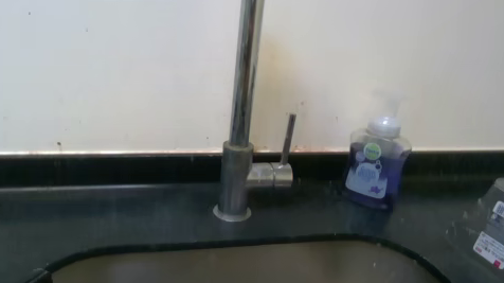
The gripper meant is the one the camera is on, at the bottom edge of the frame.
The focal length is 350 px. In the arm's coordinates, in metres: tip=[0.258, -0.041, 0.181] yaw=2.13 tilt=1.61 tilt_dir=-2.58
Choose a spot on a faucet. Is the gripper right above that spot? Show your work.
Faucet: pixel (246, 175)
Where the gripper would land: below the picture
Gap right in the picture ≈ 0.025 m
Gap up in the picture ≈ 0.303 m
Picture right, in the arm's axes = (cos(yaw), sin(yaw)) = (cos(2.13), sin(2.13)) = (-0.531, 0.848)
Picture up, in the arm's axes = (-sin(yaw), cos(yaw)) = (-0.848, -0.531)
Move = gap right · picture right + gap up · picture up = 0.025 · (-0.531, 0.848) + 0.303 · (-0.848, -0.531) = (-0.270, -0.140) m
Target = tip + move = (0.258, -0.041) + (-0.270, -0.140) = (-0.012, -0.181) m
Distance to move = √((-0.270)² + (-0.140)²) = 0.304 m
Lined up (within 0.02 m)? 0.304 ≥ 0.02, so no
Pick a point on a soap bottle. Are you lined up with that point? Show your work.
Soap bottle: pixel (379, 149)
Where the gripper would land: below the picture
Gap right in the picture ≈ 0.209 m
Gap up in the picture ≈ 0.367 m
Picture right, in the arm's axes = (cos(yaw), sin(yaw)) = (cos(2.13), sin(2.13)) = (-0.531, 0.848)
Picture up, in the arm's axes = (-sin(yaw), cos(yaw)) = (-0.848, -0.531)
Move = gap right · picture right + gap up · picture up = 0.209 · (-0.531, 0.848) + 0.367 · (-0.848, -0.531) = (-0.422, -0.018) m
Target = tip + move = (0.258, -0.041) + (-0.422, -0.018) = (-0.164, -0.059) m
Distance to move = √((-0.422)² + (-0.018)²) = 0.422 m
Lined up (within 0.02 m)? 0.422 ≥ 0.02, so no
